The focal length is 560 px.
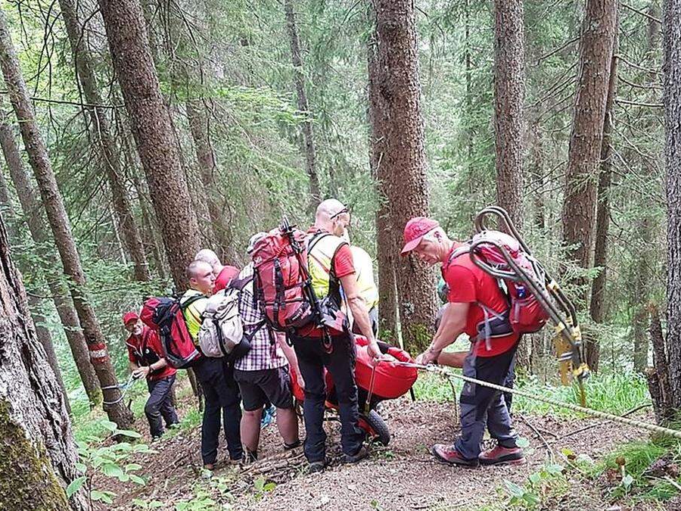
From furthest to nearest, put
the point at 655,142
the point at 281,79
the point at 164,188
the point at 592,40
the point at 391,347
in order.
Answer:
1. the point at 281,79
2. the point at 655,142
3. the point at 592,40
4. the point at 164,188
5. the point at 391,347

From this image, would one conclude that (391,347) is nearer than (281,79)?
Yes

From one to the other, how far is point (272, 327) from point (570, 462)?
2363 millimetres

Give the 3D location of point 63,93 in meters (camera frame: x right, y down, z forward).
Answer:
(-5.43, -3.17, 10.68)

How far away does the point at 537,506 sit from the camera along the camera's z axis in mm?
3186

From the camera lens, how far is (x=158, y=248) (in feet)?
34.9

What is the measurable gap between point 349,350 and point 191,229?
2.84 m

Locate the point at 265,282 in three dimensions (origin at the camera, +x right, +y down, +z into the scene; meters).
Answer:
(-0.59, 0.22, 4.43)

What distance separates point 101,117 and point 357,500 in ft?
21.0

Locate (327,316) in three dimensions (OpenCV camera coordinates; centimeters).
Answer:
(-11, 48, 440)

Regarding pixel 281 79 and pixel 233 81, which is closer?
pixel 233 81

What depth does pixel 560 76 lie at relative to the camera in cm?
1248

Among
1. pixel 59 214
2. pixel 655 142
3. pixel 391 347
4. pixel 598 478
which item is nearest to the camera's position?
pixel 598 478

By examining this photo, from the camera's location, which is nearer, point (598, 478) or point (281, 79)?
point (598, 478)

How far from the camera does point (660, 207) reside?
11.0 m

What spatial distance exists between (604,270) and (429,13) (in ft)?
24.3

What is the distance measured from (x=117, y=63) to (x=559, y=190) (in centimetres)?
1005

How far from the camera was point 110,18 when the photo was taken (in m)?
5.88

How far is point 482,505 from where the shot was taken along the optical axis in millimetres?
3535

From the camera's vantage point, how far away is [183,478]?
579cm

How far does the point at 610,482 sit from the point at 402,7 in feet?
17.8

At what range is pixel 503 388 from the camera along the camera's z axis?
344cm

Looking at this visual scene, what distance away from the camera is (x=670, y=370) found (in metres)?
3.62
